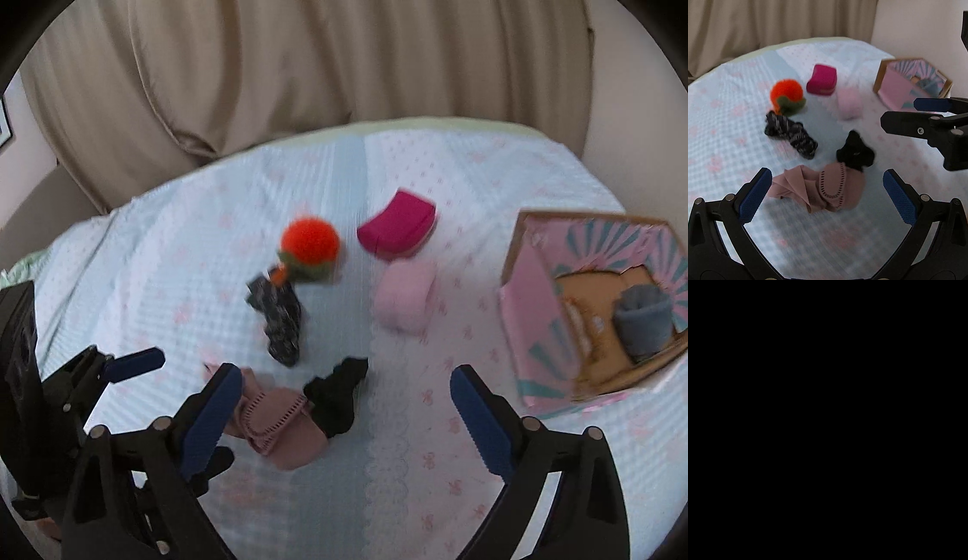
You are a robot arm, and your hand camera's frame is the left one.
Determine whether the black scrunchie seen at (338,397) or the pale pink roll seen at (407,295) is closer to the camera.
Comparing the black scrunchie seen at (338,397) and the pale pink roll seen at (407,295), the smaller distance from the camera belongs to the black scrunchie.
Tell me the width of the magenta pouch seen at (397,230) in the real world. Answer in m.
The magenta pouch seen at (397,230) measures 0.068 m across.
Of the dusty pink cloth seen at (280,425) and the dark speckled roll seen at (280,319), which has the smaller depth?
When the dusty pink cloth seen at (280,425) and the dark speckled roll seen at (280,319) are compared by distance to the camera, the closer is the dusty pink cloth.
